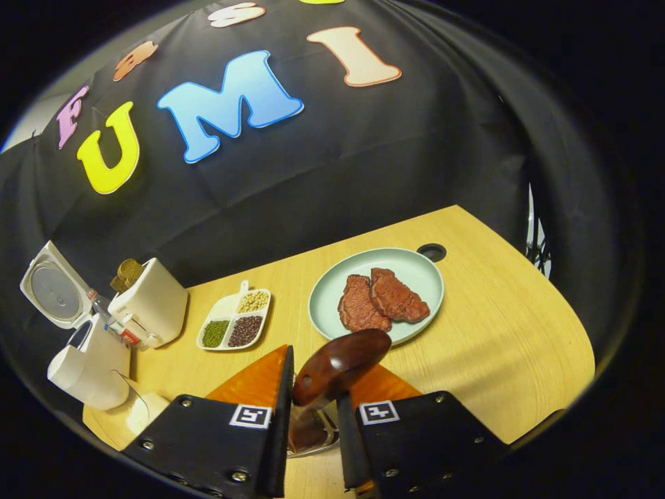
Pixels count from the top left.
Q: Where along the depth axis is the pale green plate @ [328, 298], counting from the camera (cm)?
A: I'd estimate 34.1 cm.
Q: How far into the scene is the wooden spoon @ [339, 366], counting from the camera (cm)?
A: Maybe 7.4 cm.
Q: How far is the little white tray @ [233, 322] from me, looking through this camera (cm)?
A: I'd estimate 35.6 cm.
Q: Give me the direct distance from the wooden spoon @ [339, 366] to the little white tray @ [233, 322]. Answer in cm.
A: Somewhere around 35.0 cm.
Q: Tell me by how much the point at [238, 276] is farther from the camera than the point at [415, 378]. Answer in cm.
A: The point at [238, 276] is farther by 32.3 cm.
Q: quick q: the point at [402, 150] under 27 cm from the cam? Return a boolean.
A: false
